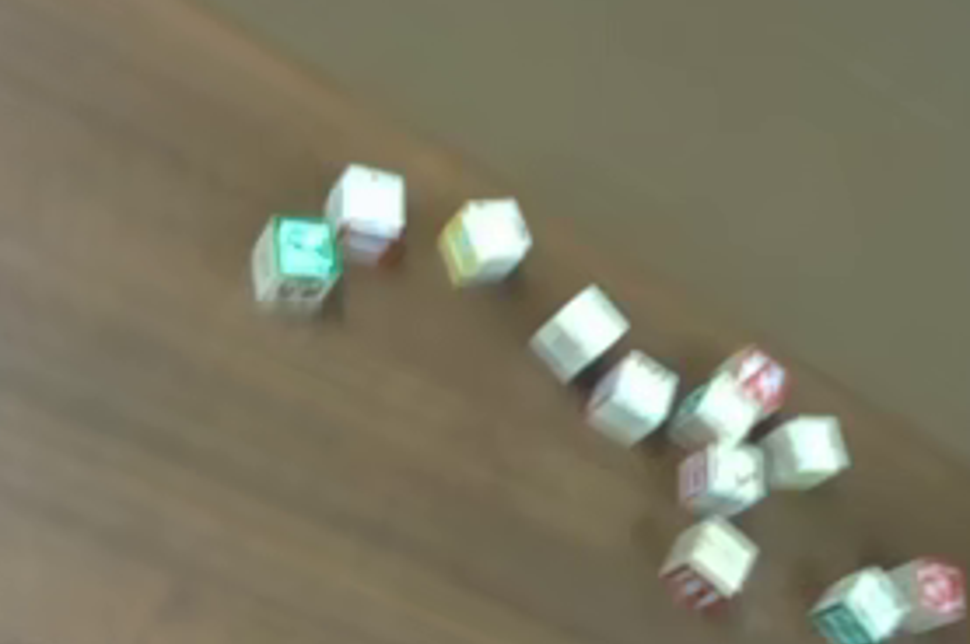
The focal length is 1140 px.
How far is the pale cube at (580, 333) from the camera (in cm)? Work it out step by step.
Physical size ≈ 4.6 cm
Edge pixels: (548, 366), (610, 304)
Apparent size = √((610 - 548)² + (366 - 304)²) = 88 px
Depth = focal length × physical size / apparent size = 1140 × 4.6 / 88 = 59.6 cm
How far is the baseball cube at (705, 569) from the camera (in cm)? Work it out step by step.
Physical size ≈ 4.5 cm
Edge pixels: (678, 601), (737, 532)
Apparent size = √((737 - 678)² + (601 - 532)²) = 91 px
Depth = focal length × physical size / apparent size = 1140 × 4.5 / 91 = 56.4 cm
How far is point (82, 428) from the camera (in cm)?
46.0
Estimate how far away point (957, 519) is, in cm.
71.6
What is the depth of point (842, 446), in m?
0.691
